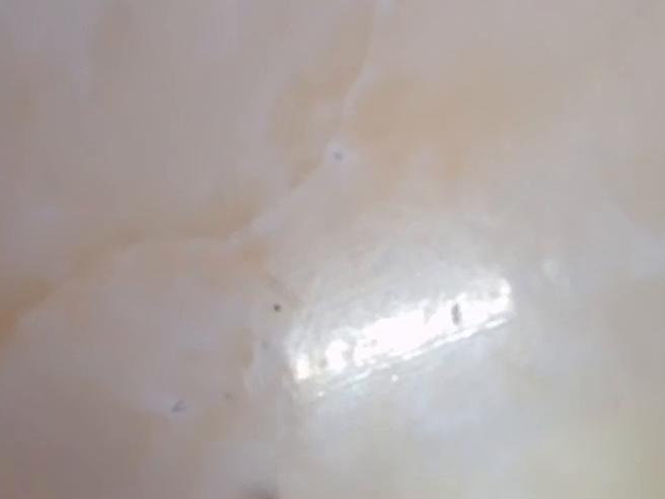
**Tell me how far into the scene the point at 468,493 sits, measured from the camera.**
10.3cm.

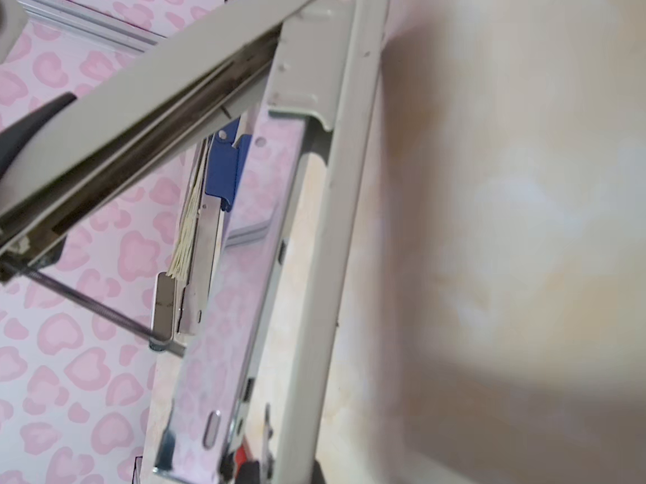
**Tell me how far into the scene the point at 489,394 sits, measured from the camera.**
8.2cm.

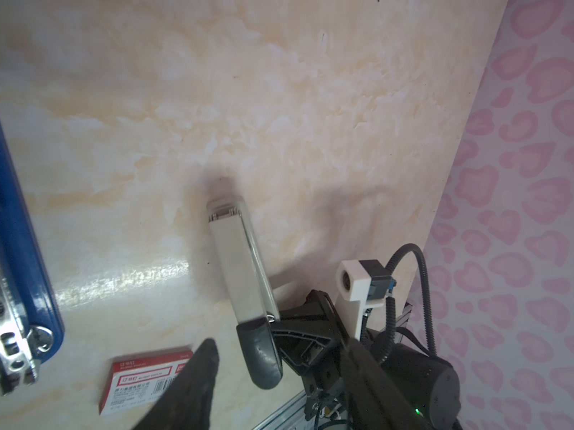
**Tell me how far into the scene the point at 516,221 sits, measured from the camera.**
53.5cm.

